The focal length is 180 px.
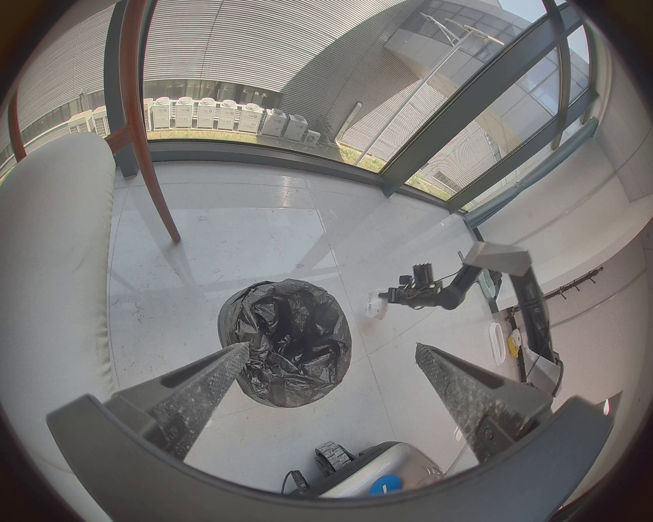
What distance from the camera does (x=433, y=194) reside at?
1558mm

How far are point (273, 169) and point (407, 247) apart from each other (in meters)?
0.870

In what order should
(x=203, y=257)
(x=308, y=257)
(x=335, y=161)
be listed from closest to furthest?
1. (x=203, y=257)
2. (x=308, y=257)
3. (x=335, y=161)

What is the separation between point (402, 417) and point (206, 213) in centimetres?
109.5

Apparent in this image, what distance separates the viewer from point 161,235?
0.432m

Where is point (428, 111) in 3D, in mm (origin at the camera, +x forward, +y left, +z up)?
(679, -554, 800)

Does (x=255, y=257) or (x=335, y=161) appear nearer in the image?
(x=255, y=257)

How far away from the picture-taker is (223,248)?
53.2 centimetres

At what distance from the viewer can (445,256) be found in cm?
126.3

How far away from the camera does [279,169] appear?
79.2 cm

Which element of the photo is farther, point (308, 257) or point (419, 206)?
point (419, 206)

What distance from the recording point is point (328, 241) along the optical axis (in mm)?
746

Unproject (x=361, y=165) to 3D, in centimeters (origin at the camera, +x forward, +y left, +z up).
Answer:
(102.1, -23.2, 60.3)

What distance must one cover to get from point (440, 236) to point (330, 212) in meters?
1.139

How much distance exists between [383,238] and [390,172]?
1.509 ft

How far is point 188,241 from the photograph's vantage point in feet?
1.564

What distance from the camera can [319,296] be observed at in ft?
1.095

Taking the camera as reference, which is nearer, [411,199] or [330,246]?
[330,246]

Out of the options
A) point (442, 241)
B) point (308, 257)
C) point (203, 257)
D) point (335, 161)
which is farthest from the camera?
point (442, 241)

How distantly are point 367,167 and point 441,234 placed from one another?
3.088 ft

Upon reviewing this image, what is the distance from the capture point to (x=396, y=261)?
0.907 meters

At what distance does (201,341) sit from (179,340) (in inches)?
2.46

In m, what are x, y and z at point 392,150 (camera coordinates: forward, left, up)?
(0.933, -0.413, 0.675)
